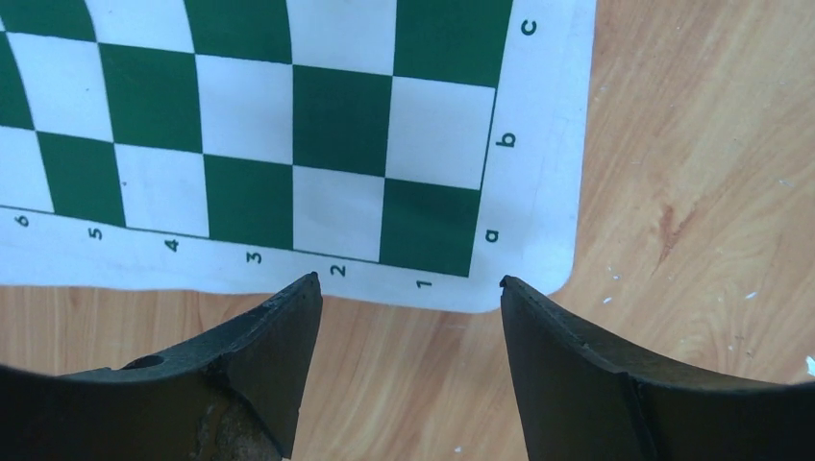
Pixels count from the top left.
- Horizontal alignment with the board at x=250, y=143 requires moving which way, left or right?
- Left
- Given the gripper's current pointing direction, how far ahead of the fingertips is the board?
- About 2.0 inches
